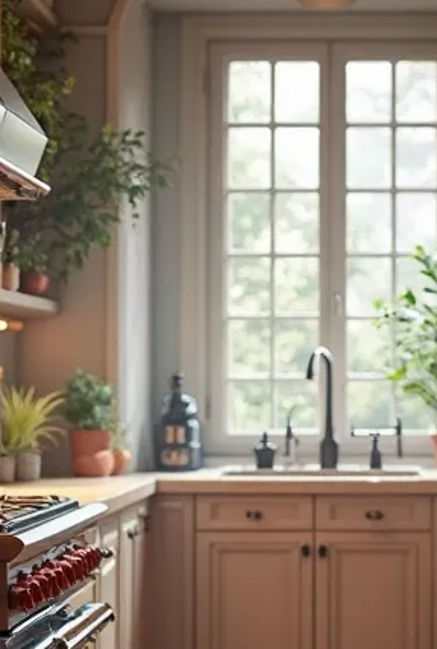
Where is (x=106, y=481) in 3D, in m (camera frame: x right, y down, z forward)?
(-0.37, 0.52, 5.83)

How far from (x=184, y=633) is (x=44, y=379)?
41.2 inches

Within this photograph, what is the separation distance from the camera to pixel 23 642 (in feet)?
12.4

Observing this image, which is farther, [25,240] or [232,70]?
[232,70]

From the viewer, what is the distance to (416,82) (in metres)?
6.96

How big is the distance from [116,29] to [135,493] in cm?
182

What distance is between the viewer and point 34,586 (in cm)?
370

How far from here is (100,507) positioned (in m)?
4.78

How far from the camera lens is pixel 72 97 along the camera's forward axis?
251 inches

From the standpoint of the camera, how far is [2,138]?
4.18 metres

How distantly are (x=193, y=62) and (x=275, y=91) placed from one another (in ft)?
1.13

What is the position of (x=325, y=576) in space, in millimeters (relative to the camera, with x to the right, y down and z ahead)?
(371, 875, 6073)

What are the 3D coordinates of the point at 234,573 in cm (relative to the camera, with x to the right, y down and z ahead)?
(6, 87, 609)

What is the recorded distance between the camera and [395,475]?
20.4 feet

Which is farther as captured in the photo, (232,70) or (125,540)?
(232,70)

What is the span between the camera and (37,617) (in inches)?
154

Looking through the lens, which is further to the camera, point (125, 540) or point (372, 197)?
point (372, 197)

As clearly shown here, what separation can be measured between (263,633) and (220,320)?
1.41m

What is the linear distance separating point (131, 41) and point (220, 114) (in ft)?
1.80

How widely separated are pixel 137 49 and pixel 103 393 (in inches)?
57.3

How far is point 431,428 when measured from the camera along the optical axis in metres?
6.80
